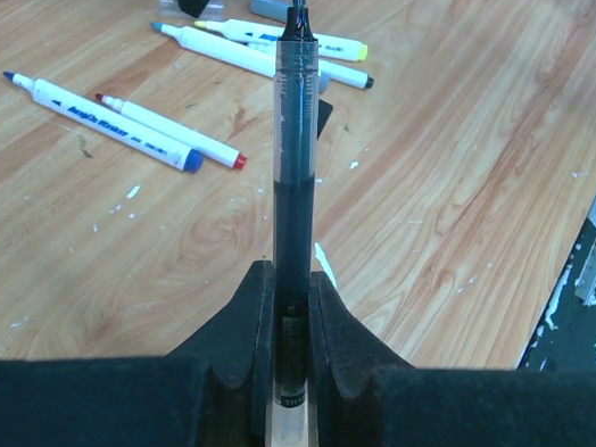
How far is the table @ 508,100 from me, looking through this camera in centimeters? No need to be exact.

35cm

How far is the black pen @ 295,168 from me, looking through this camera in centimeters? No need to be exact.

11cm

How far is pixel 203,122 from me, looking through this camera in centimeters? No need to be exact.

28cm

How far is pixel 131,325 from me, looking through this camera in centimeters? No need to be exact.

22cm

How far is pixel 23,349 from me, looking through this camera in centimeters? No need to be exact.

20cm

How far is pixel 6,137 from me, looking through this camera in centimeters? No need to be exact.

24cm

